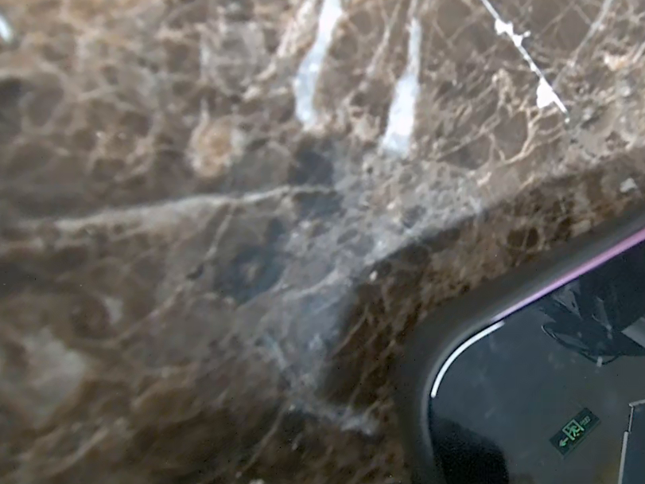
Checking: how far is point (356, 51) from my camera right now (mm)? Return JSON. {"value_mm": 92}
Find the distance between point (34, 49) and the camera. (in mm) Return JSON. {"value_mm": 80}
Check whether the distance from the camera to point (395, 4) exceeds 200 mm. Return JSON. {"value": false}
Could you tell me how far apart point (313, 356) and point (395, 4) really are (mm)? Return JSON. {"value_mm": 59}
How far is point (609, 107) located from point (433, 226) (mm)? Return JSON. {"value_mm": 53}
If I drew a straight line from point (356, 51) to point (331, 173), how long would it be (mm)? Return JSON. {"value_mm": 20}
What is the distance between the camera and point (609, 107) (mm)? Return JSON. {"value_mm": 110}
